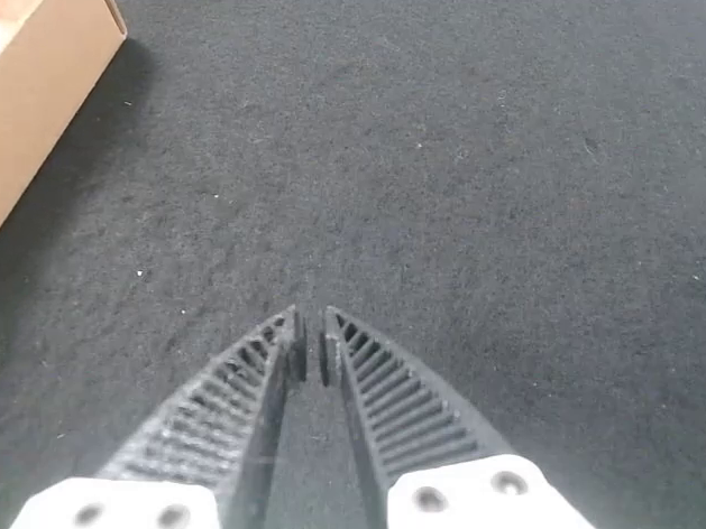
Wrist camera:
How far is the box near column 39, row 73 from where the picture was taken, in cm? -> 21.0 centimeters.
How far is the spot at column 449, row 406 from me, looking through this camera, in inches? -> The depth is 3.9 inches.
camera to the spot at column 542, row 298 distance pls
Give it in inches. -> Close to 7.6 inches.
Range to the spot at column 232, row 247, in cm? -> Its depth is about 20.6 centimeters.
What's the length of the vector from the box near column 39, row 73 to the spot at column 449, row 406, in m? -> The distance is about 0.215 meters.
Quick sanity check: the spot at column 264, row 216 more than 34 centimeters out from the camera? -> no
